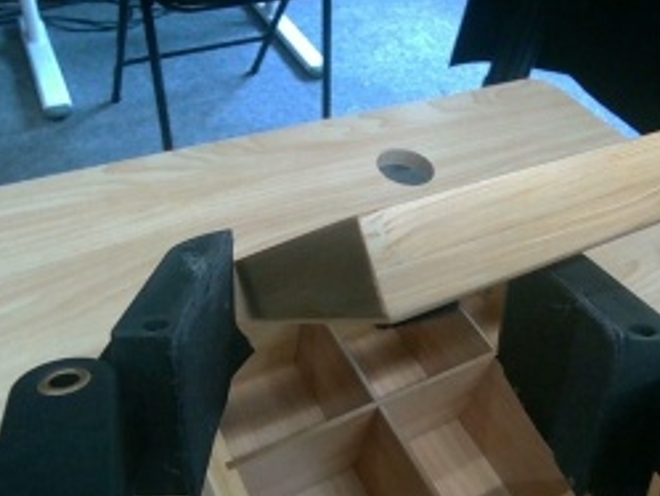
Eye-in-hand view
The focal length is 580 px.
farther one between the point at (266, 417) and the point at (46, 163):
The point at (46, 163).
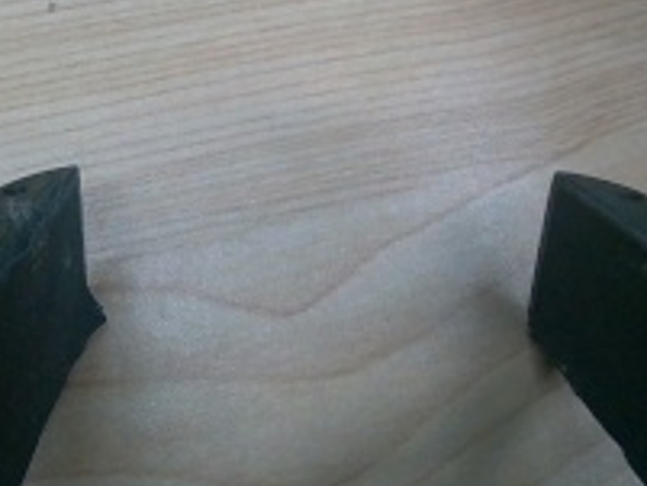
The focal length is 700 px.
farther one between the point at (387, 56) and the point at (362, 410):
The point at (387, 56).
